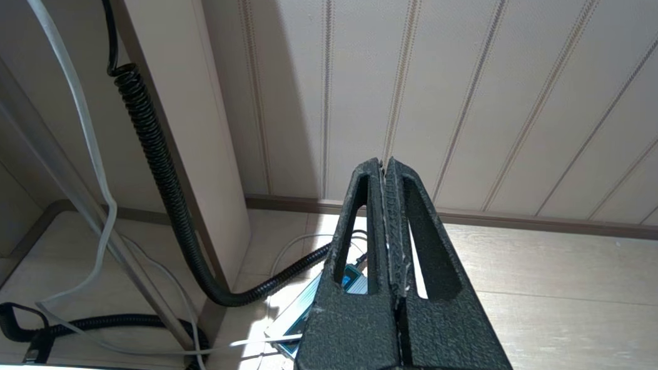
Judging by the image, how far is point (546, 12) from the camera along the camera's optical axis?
52.9 cm

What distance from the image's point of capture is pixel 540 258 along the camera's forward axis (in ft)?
2.71

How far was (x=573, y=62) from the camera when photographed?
0.57m

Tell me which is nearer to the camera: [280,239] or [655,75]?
[655,75]

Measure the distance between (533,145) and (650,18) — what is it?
0.25 metres

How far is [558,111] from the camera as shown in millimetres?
641

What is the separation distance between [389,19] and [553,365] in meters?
0.65

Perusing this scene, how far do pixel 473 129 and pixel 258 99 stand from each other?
1.264ft

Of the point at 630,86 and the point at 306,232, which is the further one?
the point at 306,232

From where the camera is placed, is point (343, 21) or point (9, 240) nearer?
point (343, 21)

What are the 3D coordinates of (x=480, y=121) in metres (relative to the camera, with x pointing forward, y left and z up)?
(0.684, -0.260, 0.109)

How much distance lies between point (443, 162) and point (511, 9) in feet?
1.02

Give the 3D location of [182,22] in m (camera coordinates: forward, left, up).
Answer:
(0.485, 0.173, 0.192)

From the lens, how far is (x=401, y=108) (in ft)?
2.28

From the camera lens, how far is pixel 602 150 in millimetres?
685

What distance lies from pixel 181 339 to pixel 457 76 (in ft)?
2.07

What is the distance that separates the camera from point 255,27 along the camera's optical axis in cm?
61.7

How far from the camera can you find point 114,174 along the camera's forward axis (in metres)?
0.84

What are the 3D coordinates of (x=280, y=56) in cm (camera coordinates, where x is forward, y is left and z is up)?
(65.1, 7.8, 20.6)

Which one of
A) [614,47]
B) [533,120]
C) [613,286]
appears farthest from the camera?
[613,286]

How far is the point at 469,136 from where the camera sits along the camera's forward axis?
0.72 m

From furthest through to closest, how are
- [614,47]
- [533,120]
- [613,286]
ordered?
[613,286]
[533,120]
[614,47]

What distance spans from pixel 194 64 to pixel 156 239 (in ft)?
1.62
